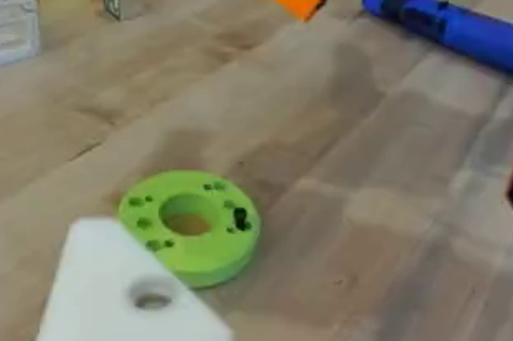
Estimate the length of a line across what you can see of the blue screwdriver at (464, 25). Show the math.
Physical size ≈ 4.2 cm
Opposite edges: (456, 50), (469, 11)
Size in pixels = √((469 − 456)² + (50 − 11)²) = 41 px
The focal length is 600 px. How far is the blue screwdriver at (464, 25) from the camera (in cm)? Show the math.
Distance from the camera = focal length × physical size / size in pixels = 600 × 4.2 / 41 = 61.5 cm
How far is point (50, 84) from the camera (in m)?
0.503
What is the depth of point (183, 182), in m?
0.395
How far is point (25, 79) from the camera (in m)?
0.503
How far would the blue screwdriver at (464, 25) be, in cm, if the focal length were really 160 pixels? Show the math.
Distance from the camera = focal length × physical size / size in pixels = 160 × 4.2 / 41 = 16.4 cm
